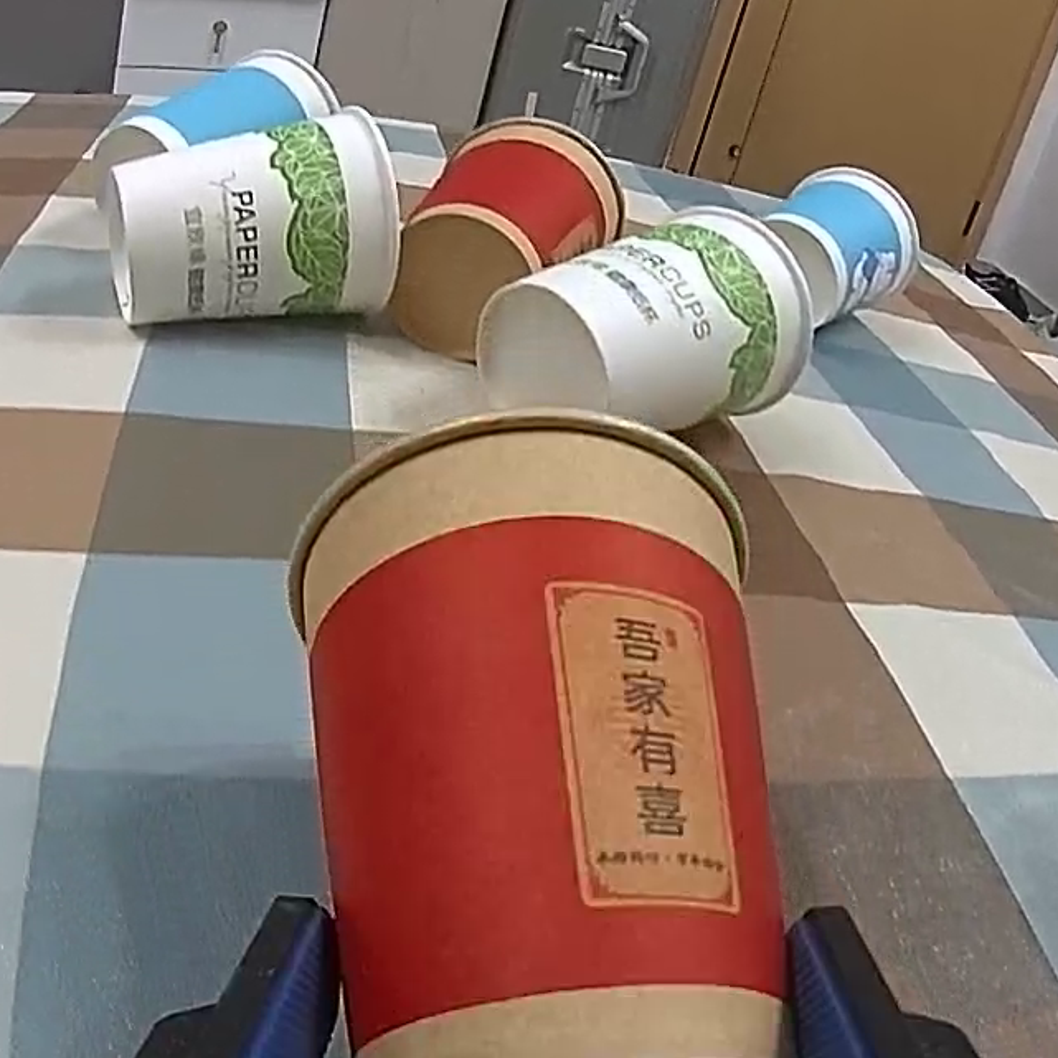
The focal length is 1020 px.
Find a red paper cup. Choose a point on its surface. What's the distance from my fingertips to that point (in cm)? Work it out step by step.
Where the fingertips would meet: pixel (561, 937), depth ≈ 13.1 cm
Red paper cup: pixel (515, 596), depth ≈ 12.3 cm
Forward = object depth - fingertip depth = 12.3 - 13.1 = -0.8 cm
Right of the fingertips ≈ -0.5 cm
Down from the fingertips ≈ -4.4 cm
Straight-line distance = √(forward² + right² + down²) = √((-0.8)² + (-0.5)² + (-4.4)²) = 4.5 cm
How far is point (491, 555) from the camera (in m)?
0.126
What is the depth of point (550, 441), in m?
0.135
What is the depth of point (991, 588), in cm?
33.4
